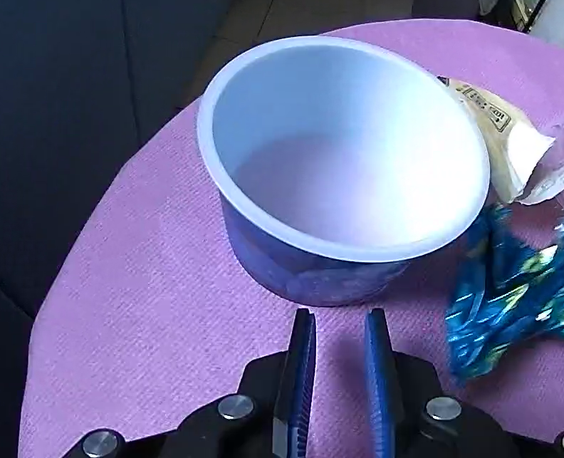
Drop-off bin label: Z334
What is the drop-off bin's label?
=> Z334
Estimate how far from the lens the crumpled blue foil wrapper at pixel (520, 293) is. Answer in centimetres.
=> 12.2 centimetres
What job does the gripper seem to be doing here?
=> Possibly clearing wrappers into the tub
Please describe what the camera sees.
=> An open, empty tub with a pale inside and a blue outside sits on a rounded surface covered in pinkish-purple fabric. A crumpled shiny blue wrapper and a torn pale wrapper lie to its right. The two dark fingers of a gripper reach in from the bottom of the view.
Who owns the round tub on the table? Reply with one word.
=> Unknown
